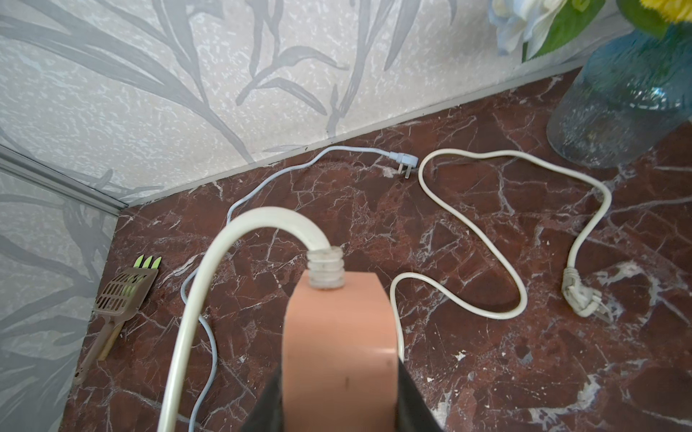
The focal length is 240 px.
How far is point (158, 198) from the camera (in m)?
0.607
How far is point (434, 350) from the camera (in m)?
0.335
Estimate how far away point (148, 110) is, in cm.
44.4
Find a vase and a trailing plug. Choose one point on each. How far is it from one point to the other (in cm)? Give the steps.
Vase: at (617, 112), depth ≈ 30.2 cm
Trailing plug: at (580, 295), depth ≈ 29.5 cm
Gap across the image ≈ 21.7 cm
Depth gap = 30.2 - 29.5 = 0.7 cm
Straight-line distance = sqrt(gap across the image^2 + depth gap^2) = sqrt(21.7^2 + 0.7^2) = 21.7 cm
